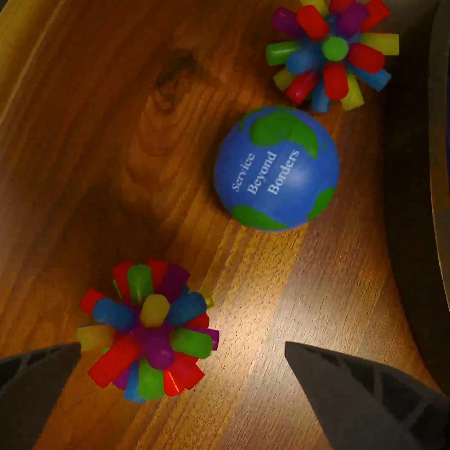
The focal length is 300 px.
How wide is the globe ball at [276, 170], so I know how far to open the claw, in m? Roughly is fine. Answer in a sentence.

In reality, the globe ball at [276, 170] is 0.06 m wide.

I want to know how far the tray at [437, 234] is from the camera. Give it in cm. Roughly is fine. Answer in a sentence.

The tray at [437, 234] appears at a camera distance of 15 cm.

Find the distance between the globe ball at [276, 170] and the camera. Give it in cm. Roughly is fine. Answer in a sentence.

The range from the camera to the globe ball at [276, 170] is 13 cm.

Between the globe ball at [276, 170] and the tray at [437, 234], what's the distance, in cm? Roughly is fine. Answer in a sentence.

The distance separating the globe ball at [276, 170] and the tray at [437, 234] is roughly 11 cm.

